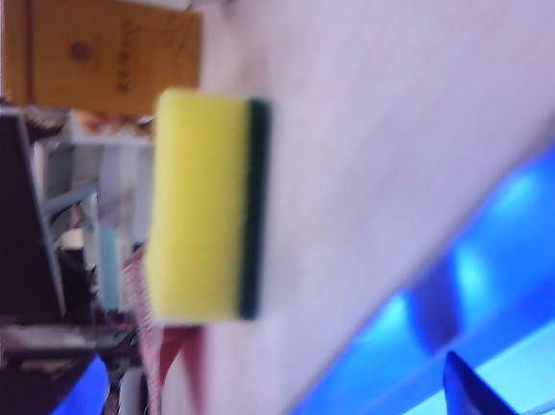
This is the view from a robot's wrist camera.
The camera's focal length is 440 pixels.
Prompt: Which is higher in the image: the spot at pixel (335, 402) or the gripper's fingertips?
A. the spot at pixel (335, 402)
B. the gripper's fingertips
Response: B

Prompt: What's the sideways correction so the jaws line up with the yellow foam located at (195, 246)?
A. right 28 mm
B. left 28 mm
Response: B

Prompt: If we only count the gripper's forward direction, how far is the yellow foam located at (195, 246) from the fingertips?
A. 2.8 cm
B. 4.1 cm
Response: B

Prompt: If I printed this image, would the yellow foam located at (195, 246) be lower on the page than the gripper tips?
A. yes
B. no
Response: B

